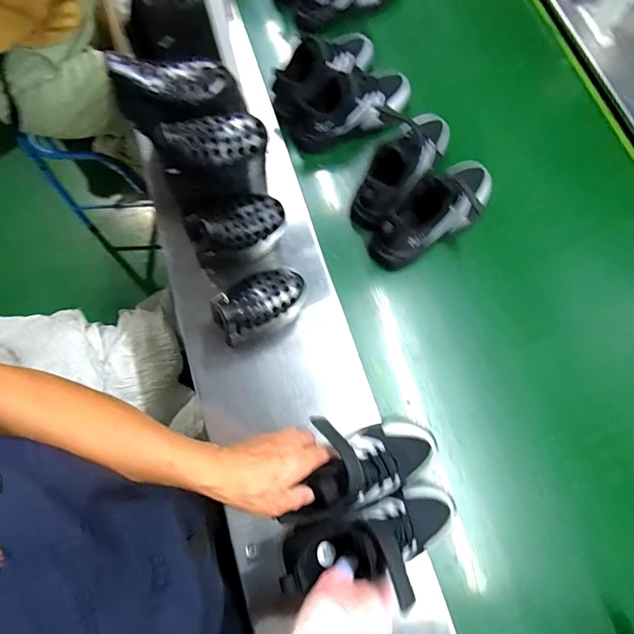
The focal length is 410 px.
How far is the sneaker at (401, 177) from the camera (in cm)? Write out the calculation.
Opposite edges: (442, 118), (350, 219)
Physical size across the view ≈ 21.7 cm
Apparent size = sqrt((442 - 350)^2 + (219 - 118)^2) = 137 px
Depth = focal length * physical size / apparent size = 410 * 21.7 / 137 = 64.9 cm
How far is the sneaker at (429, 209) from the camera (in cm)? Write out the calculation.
Opposite edges: (368, 253), (489, 173)
Physical size across the view ≈ 22.2 cm
Apparent size = sqrt((489 - 368)^2 + (253 - 173)^2) = 145 px
Depth = focal length * physical size / apparent size = 410 * 22.2 / 145 = 62.8 cm
